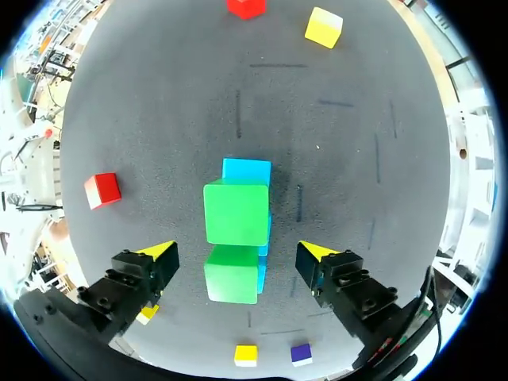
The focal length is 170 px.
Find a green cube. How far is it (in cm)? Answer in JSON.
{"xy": [235, 202], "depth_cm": 7.5}
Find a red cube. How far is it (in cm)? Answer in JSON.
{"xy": [101, 186], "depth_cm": 12.1}
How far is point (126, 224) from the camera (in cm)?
15.0
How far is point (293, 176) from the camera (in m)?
0.128
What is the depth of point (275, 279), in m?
0.140
